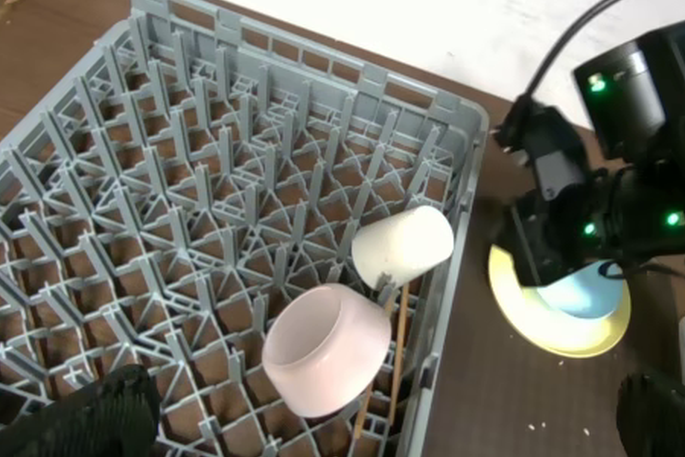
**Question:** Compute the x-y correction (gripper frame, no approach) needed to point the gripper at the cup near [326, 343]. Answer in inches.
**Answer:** 1.7 inches left and 7.5 inches down

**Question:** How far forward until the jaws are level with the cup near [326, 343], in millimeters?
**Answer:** About 241 millimeters

